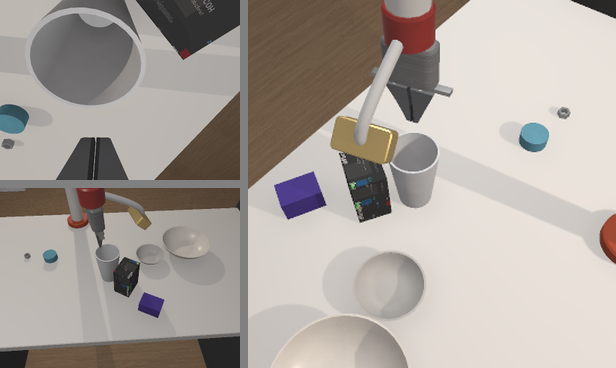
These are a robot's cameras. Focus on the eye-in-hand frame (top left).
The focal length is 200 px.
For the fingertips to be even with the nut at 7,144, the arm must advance 13.4 centimeters.
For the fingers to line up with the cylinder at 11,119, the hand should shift 14.6 centimeters left.
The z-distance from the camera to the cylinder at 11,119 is 30.4 centimeters.
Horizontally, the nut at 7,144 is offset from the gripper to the left.
